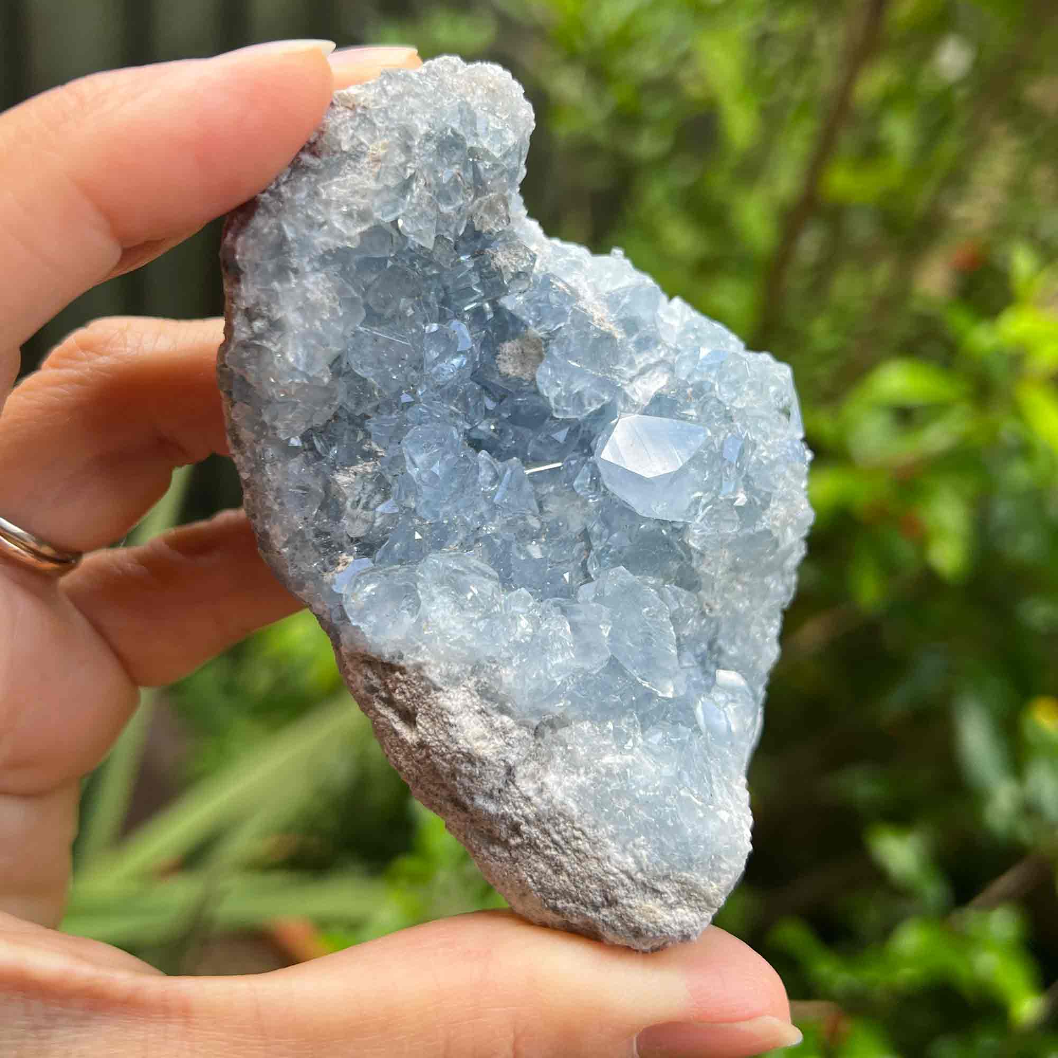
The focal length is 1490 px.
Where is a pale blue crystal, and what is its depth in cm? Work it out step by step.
Pixel: (519, 483)
Endpoints: (329, 115), (722, 896)
Size in pixels = √((722 - 329)² + (896 - 115)²) = 874 px
True size ≈ 8.0 cm
Distance = focal length · true size / size in pixels = 1490 · 8.0 / 874 = 13.6 cm
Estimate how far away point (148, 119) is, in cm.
12.4
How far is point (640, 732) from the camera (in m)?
0.14
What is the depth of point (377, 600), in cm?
13.3
